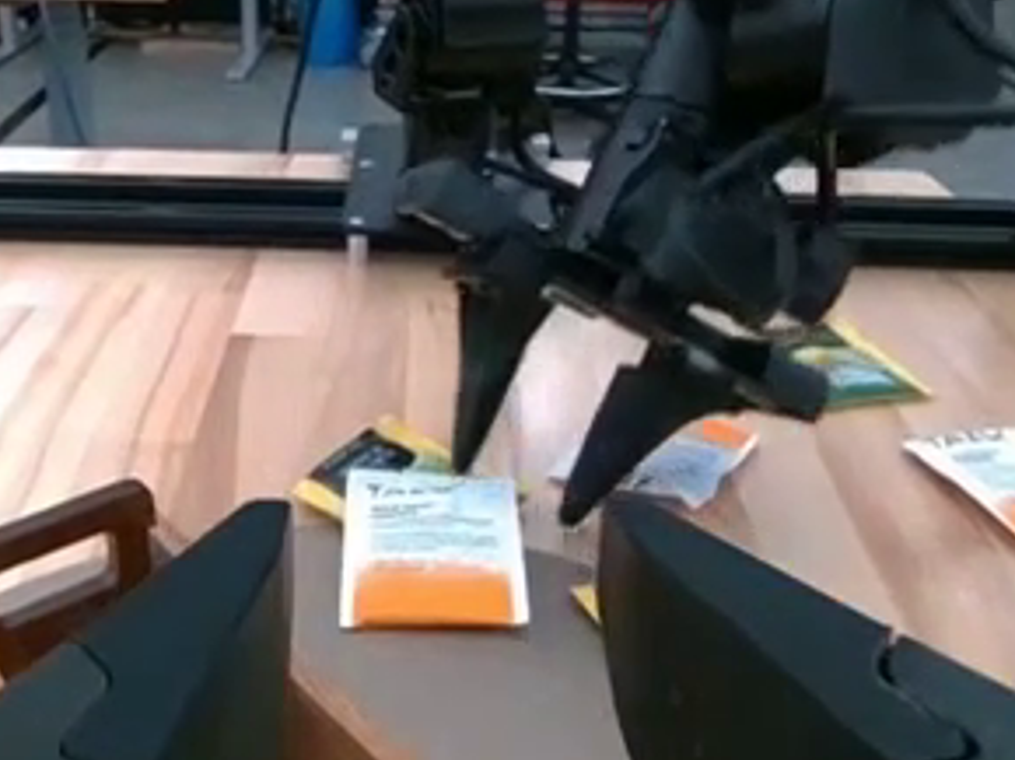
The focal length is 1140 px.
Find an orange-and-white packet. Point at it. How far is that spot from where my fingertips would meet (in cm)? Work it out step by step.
Where the fingertips would meet: at (454, 558), depth ≈ 11.0 cm
Orange-and-white packet: at (428, 548), depth ≈ 42.6 cm
Forward = object depth − fingertip depth = 42.6 − 11.0 = 31.6 cm
Right of the fingertips ≈ 2.0 cm
Down from the fingertips ≈ 5.1 cm
Straight-line distance = √(forward² + right² + down²) = √(31.6² + 2.0² + 5.1²) = 32.1 cm
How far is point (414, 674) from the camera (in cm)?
37.3
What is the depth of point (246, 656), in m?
0.081
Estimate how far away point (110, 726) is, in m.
0.064
